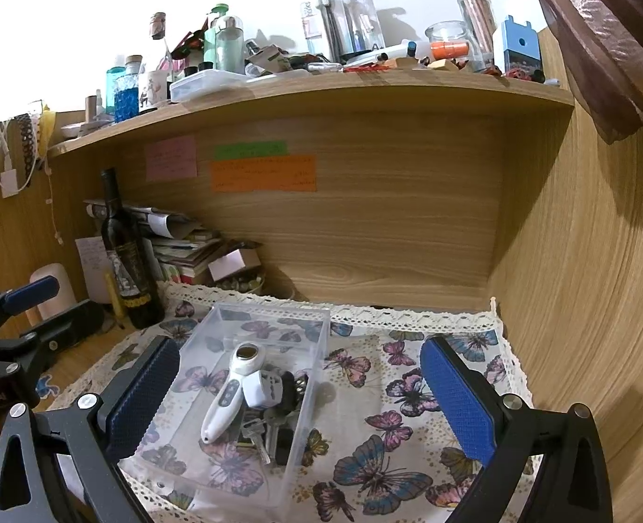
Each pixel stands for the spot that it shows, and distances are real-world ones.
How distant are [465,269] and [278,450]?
1.266 ft

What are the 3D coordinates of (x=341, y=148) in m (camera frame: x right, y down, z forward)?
(0.033, -0.170, 0.416)

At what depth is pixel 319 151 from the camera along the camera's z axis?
0.426 metres

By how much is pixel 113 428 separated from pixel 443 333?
41.1cm

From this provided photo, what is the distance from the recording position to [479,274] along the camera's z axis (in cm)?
43.8

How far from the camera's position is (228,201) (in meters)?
0.491

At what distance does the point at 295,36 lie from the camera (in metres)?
0.364

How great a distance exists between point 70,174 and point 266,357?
1.592 ft

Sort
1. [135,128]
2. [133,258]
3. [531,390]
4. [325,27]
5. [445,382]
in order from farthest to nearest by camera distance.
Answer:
[133,258] → [325,27] → [135,128] → [531,390] → [445,382]

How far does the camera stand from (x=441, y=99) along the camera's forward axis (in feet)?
0.835

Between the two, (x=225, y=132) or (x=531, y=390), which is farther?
(x=225, y=132)

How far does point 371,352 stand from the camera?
0.371 metres

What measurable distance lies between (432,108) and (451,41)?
130 mm

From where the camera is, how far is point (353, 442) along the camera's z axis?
0.247m

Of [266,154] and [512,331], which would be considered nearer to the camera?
[512,331]

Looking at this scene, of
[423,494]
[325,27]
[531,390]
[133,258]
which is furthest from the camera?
[133,258]

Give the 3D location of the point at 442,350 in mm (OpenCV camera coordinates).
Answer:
(43, 31, 94)

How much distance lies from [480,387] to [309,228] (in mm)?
424

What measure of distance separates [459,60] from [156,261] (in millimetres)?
499

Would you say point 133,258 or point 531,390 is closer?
point 531,390

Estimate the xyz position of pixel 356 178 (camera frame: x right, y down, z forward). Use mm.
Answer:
(54, -126, 431)

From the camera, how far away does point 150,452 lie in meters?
0.212

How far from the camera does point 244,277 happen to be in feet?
1.551
